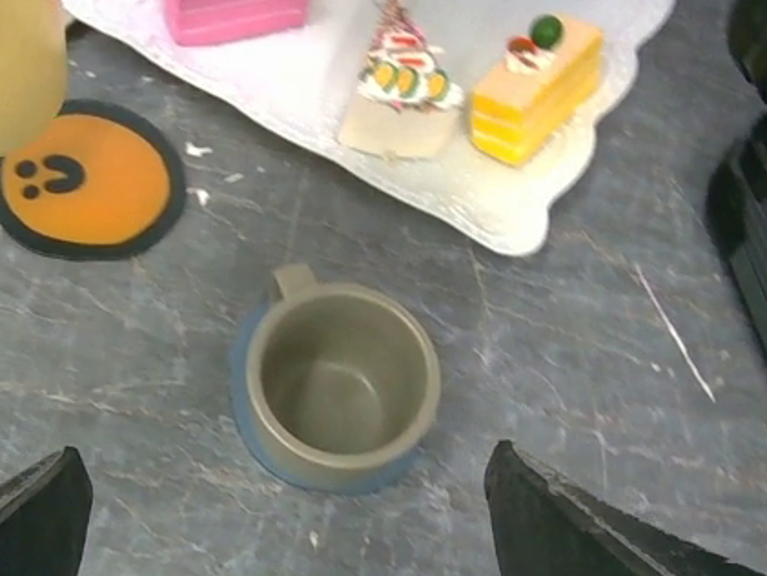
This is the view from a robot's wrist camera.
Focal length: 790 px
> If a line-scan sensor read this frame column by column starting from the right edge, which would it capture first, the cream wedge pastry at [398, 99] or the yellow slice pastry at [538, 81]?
the yellow slice pastry
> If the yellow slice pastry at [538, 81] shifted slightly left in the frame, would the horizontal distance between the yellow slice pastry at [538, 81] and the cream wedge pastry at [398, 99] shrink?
yes
